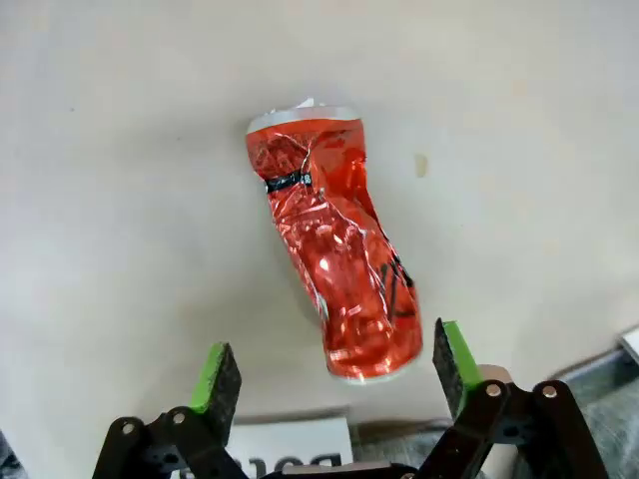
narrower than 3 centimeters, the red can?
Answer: no
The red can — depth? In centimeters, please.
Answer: 15.5 centimeters
